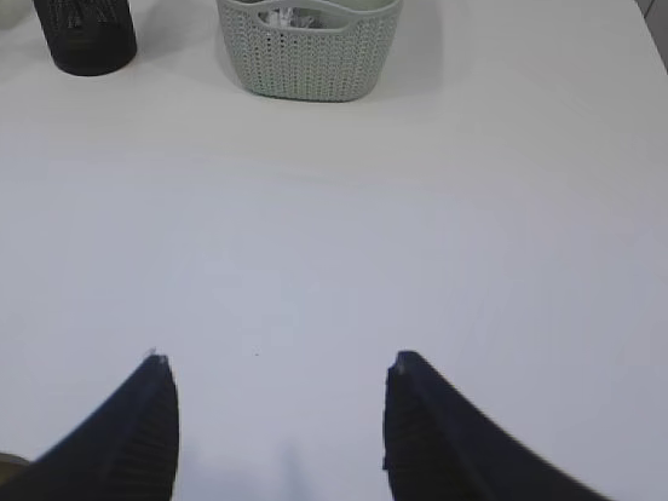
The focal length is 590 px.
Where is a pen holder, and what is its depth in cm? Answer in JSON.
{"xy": [81, 26], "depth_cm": 50.8}
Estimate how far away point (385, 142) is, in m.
0.487
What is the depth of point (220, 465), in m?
0.325
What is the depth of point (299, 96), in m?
0.514
